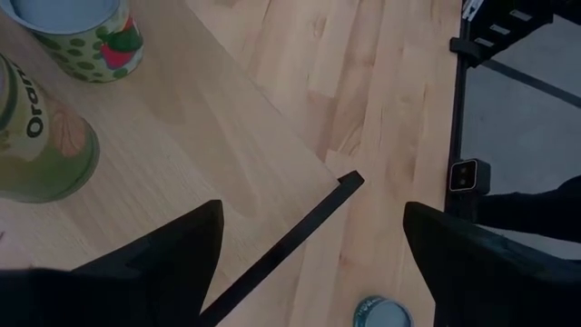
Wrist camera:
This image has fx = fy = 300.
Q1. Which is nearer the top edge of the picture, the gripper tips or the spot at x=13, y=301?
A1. The gripper tips are nearer the top of the picture than the spot at x=13, y=301.

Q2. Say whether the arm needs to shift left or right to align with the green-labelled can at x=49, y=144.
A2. That's left.

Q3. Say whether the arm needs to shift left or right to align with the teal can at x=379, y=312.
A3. That's right.

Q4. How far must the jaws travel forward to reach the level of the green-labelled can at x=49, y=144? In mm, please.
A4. About 45 millimetres, forward only.

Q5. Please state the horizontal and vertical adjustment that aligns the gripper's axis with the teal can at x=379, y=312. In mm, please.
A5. Move the gripper 93 millimetres right and 228 millimetres down.

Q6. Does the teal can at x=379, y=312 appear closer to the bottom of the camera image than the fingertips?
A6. Yes.

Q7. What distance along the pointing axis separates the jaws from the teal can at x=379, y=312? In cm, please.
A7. About 17.2 centimetres along the axis.

